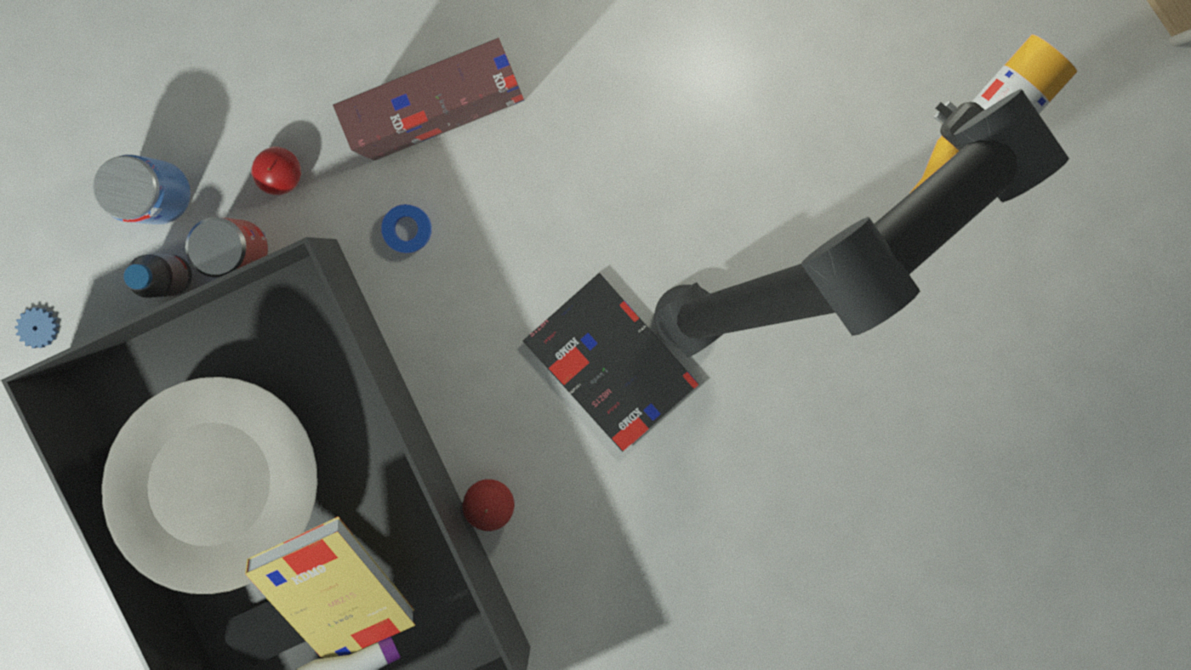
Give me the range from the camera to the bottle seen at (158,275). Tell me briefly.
Roughly 1.50 m from the viewpoint.

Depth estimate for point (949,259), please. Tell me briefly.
Looks like 1.60 m.

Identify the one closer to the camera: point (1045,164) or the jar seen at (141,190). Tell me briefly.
Point (1045,164) sits closer.

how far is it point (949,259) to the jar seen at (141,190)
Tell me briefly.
I get 1.02 m.

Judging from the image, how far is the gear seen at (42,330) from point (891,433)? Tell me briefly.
About 1.12 m.

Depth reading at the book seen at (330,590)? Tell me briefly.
Around 1.44 m.

